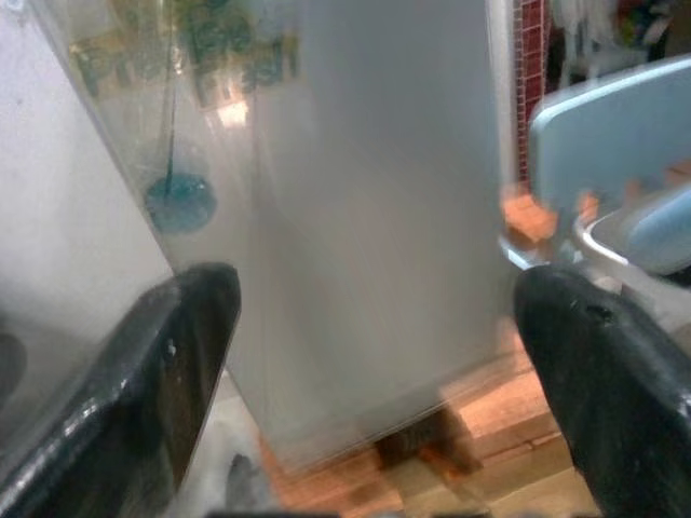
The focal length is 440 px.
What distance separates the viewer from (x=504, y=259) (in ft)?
2.280

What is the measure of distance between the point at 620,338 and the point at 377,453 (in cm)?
90.8

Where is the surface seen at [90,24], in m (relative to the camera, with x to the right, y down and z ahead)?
(-0.232, -0.210, 0.389)

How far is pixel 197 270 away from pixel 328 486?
0.869m

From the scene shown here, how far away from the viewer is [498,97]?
55.6 centimetres

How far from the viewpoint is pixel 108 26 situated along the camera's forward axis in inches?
15.45

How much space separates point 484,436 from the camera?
0.768 metres

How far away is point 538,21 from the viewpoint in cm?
91.3

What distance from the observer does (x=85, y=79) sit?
0.407 m

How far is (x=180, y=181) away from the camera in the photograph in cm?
47.3

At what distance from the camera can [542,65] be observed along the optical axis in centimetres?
95.4

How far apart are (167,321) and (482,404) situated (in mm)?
797

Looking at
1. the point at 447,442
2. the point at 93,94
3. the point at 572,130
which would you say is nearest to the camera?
the point at 93,94

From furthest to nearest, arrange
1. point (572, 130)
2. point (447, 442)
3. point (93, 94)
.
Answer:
point (447, 442) → point (572, 130) → point (93, 94)

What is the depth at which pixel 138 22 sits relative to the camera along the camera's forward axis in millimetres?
397

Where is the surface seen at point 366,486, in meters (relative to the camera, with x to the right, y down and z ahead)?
(0.032, 0.432, 0.829)

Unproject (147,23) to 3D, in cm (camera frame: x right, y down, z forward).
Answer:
(-18.6, -21.7, 39.9)

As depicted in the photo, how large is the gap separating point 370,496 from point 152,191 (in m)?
0.670

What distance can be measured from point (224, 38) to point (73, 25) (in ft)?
0.421

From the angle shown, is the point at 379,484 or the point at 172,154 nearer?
the point at 172,154

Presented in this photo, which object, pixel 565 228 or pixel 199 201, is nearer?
pixel 199 201

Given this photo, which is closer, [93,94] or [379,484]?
[93,94]
